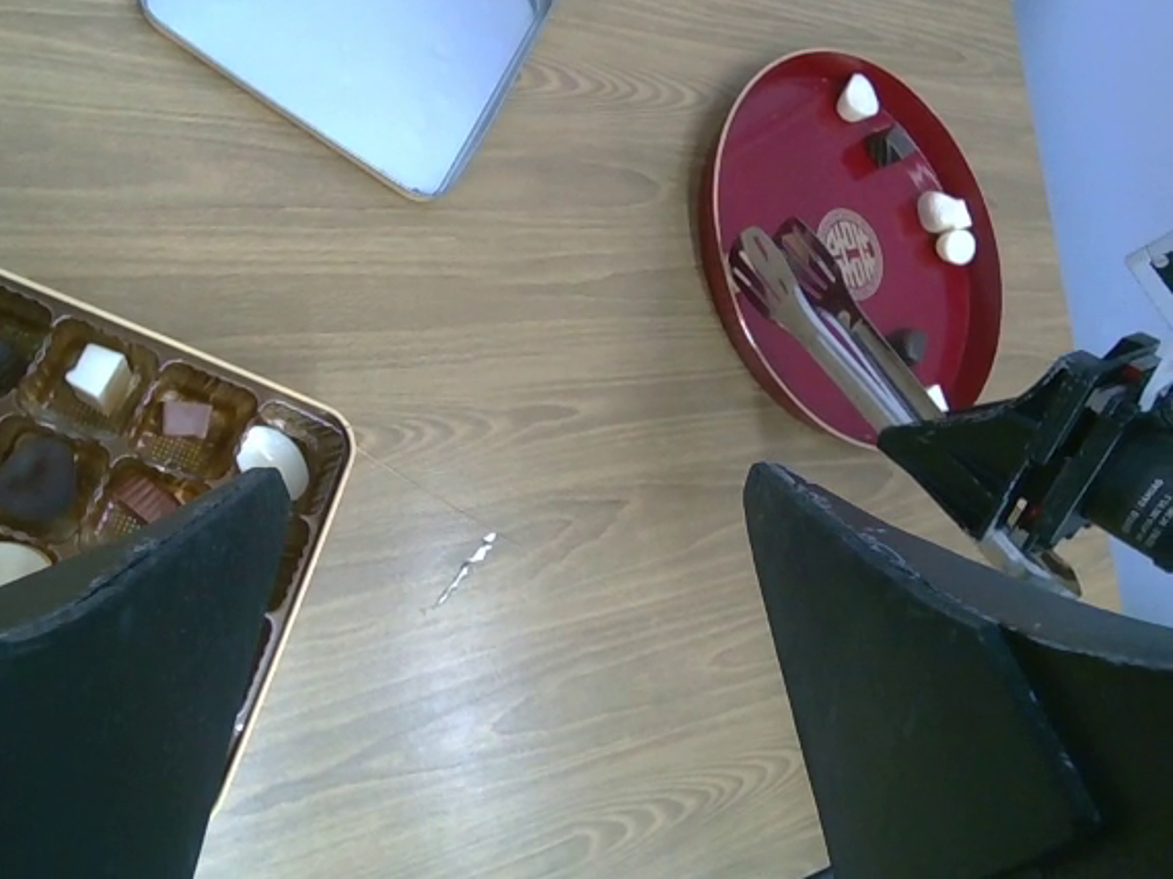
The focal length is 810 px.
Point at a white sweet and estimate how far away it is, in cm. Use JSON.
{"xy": [264, 447], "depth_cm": 36.6}
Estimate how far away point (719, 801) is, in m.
0.489
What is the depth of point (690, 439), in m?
0.518
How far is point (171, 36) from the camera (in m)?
0.400
